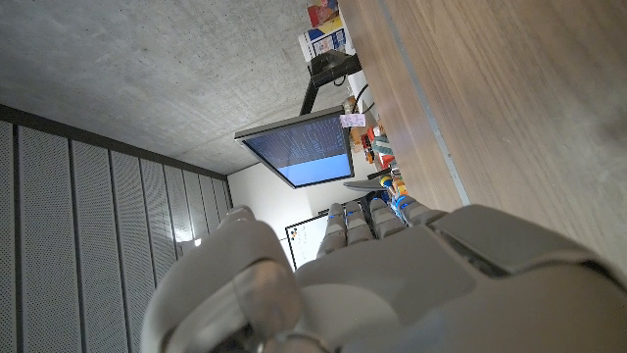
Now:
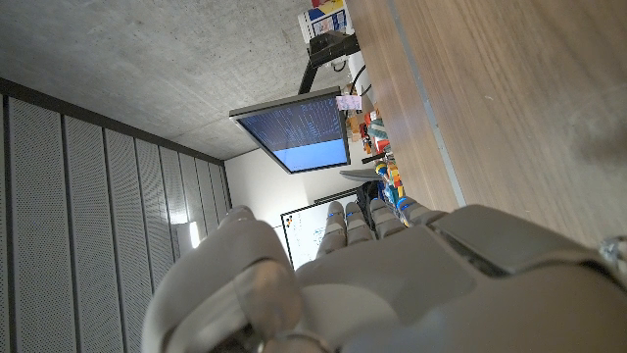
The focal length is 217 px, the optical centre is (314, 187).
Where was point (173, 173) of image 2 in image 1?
[177, 188]
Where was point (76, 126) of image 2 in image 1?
[83, 150]
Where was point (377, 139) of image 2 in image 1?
[382, 154]
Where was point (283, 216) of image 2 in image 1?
[288, 229]
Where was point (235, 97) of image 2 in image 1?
[237, 114]
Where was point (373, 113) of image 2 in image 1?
[377, 129]
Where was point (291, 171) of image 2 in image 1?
[295, 185]
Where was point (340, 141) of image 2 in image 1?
[344, 156]
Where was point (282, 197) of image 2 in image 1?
[286, 210]
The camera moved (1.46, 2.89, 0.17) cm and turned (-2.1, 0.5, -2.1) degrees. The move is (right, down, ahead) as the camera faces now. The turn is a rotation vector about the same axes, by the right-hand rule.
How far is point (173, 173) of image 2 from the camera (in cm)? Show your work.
In image 1: (177, 188)
Lens distortion: small
With the camera's turn undone = (177, 188) rotated by (2.1, -0.5, 2.1) degrees = (174, 175)
Disparity in y = 175 - 173 = 2 px, too small to triangulate
Depth by eye ≈ 202.8 cm
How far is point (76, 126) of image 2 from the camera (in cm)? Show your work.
In image 1: (83, 150)
Lens distortion: small
With the camera's turn undone = (83, 150) rotated by (2.1, -0.5, 2.1) degrees = (79, 133)
Disparity in y = 133 - 126 = 7 px, too small to triangulate
Depth by eye ≈ 140.2 cm
